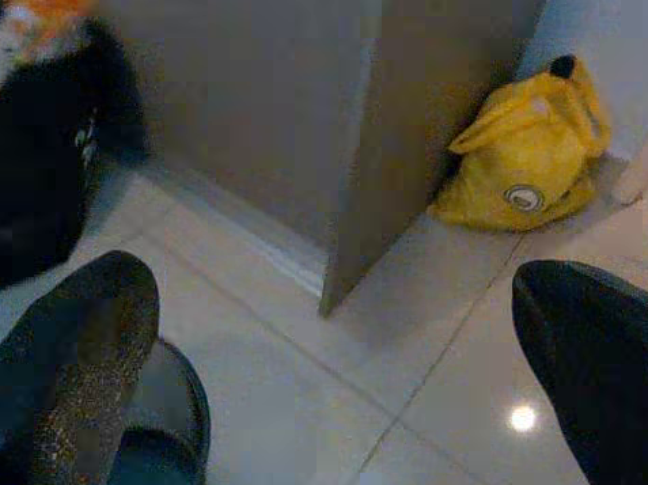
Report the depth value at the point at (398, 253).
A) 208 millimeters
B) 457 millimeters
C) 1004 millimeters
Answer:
C) 1004 millimeters
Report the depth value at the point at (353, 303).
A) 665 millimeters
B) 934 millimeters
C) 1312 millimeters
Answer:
B) 934 millimeters
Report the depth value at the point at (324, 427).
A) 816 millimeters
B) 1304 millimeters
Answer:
A) 816 millimeters
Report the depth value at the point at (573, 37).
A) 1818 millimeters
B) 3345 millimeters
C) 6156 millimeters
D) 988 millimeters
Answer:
D) 988 millimeters
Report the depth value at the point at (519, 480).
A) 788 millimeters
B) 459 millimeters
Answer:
A) 788 millimeters
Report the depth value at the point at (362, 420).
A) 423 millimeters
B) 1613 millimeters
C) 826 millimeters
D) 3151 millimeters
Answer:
C) 826 millimeters
